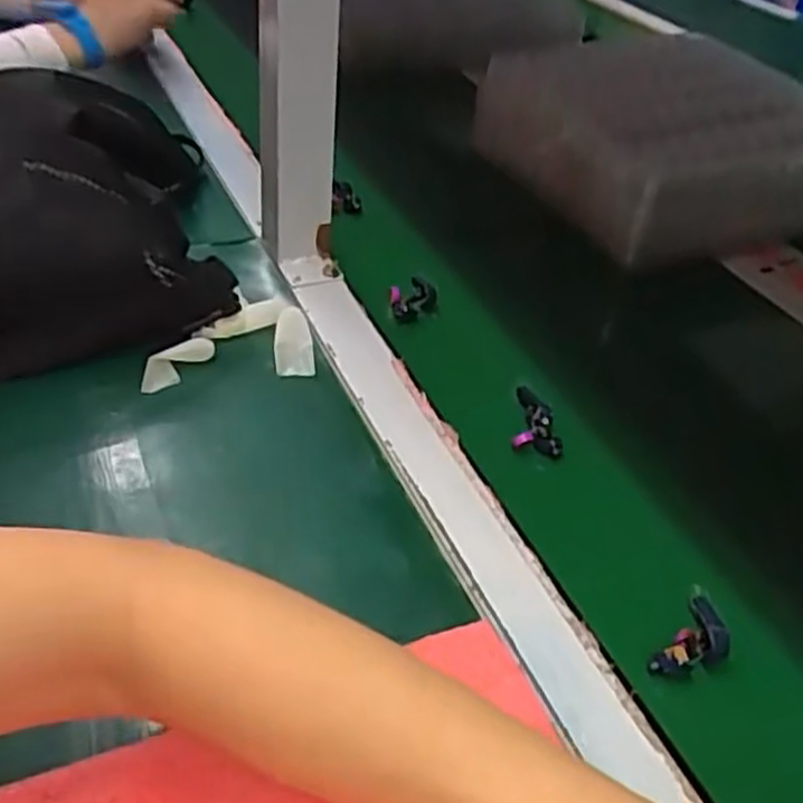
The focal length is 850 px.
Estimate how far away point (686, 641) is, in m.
0.369
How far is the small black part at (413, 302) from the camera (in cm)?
59.2
